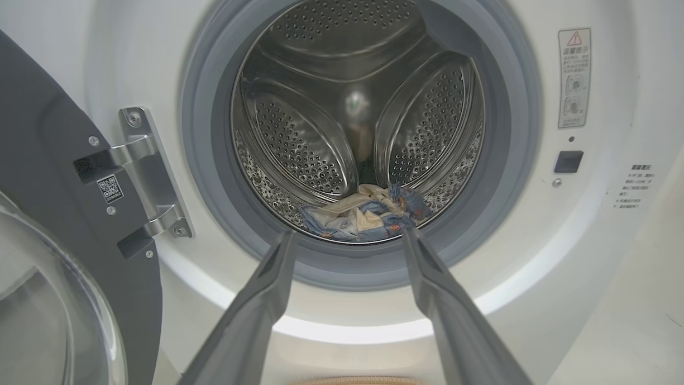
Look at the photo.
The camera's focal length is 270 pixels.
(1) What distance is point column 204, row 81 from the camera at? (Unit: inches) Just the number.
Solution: 9.0
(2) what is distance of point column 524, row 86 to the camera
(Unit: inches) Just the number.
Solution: 8.6
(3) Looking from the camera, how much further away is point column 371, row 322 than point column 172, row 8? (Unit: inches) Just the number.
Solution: 6.1
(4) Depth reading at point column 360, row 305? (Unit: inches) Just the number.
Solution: 13.9
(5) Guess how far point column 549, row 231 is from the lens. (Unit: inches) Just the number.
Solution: 10.7
